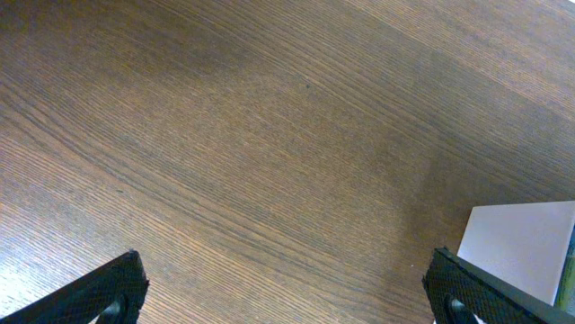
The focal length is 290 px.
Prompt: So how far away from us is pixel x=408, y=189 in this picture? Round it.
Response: 0.28 metres

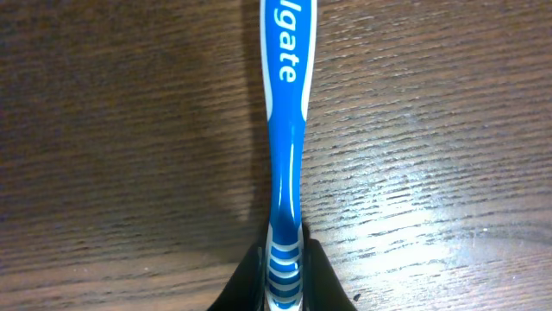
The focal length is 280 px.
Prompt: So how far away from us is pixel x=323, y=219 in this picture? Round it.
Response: 0.09 metres

